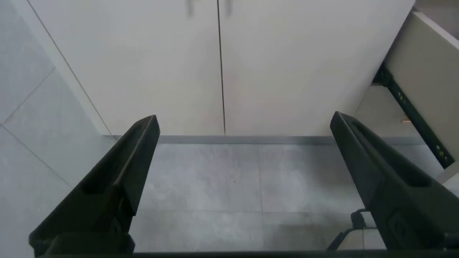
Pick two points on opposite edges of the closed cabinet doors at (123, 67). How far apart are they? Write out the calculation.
Actual size ~ 41.4 cm
Endpoints: (64, 67), (220, 67)
Size in pixels = 220 - 64 = 156 px
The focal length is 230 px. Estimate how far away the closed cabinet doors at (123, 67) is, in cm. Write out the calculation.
Depth = focal length * actual size / size in pixels = 230 * 41.4 / 156 = 61.0 cm
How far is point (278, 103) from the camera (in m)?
0.685
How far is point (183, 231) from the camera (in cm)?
70.7
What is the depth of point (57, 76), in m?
0.603
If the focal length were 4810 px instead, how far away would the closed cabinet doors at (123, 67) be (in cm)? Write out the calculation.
Depth = focal length * actual size / size in pixels = 4810 * 41.4 / 156 = 1276.5 cm
